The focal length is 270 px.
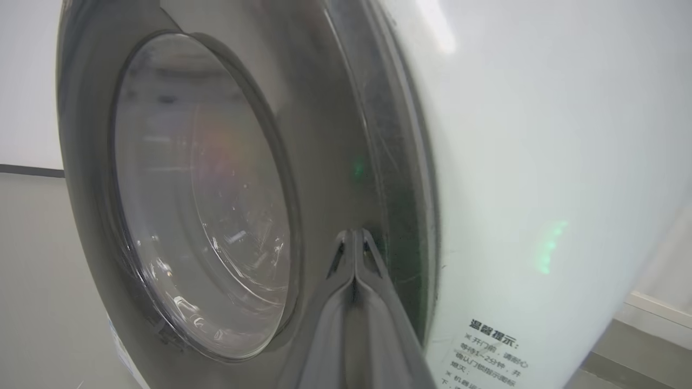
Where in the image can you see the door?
[325, 135]

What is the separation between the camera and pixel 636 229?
0.312 ft

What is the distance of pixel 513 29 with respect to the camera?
0.308 ft

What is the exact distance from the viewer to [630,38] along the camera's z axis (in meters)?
0.085

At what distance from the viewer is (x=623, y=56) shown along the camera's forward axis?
8.7cm

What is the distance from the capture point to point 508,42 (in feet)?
0.311

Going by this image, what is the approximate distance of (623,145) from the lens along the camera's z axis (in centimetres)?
9.3

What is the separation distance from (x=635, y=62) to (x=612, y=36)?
1.2cm

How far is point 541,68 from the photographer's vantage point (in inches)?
3.71

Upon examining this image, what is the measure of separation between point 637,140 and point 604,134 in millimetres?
11

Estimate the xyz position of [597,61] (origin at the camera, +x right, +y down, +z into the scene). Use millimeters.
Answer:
(91, -56, 91)

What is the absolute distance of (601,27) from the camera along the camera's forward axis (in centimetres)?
8.8

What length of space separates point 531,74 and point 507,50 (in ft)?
0.041

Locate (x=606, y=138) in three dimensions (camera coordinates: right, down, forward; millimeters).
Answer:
(97, -29, 94)
